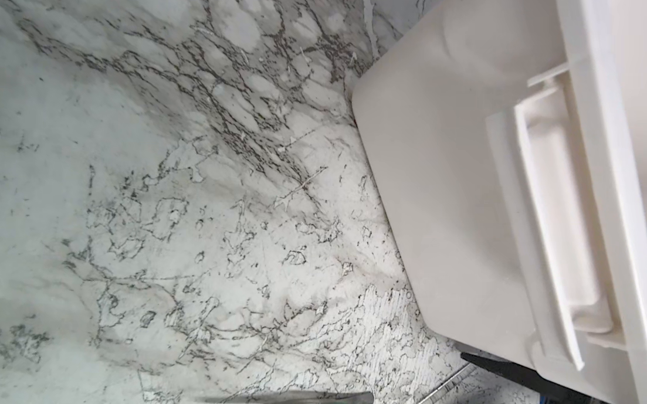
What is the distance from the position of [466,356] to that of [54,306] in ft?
0.90

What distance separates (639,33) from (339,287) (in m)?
0.33

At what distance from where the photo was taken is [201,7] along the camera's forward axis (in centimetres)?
24.6

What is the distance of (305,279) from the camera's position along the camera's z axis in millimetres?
255

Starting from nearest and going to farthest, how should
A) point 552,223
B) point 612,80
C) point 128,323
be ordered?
point 612,80 < point 552,223 < point 128,323

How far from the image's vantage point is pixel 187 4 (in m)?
0.24

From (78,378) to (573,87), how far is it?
0.796 ft

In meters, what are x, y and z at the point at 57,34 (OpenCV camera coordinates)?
(-0.124, -0.071, 0.213)

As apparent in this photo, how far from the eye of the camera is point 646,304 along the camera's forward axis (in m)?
0.13

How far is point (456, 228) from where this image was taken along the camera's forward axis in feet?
0.69

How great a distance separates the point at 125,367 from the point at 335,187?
158 mm

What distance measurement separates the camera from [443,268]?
237mm

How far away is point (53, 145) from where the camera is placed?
8.07 inches

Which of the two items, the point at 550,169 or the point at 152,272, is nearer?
the point at 550,169

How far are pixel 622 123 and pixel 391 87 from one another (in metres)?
0.12

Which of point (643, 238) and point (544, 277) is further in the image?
point (544, 277)

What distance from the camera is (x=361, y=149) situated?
0.938ft

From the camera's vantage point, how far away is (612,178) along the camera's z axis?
12.5cm

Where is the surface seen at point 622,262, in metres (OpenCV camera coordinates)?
(0.106, 0.020, 0.129)

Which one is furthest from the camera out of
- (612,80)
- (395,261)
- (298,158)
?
(395,261)

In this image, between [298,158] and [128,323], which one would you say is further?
[298,158]

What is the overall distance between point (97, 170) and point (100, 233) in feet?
0.10

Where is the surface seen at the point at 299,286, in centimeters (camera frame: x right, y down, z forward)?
(-1.4, 5.3, 25.3)
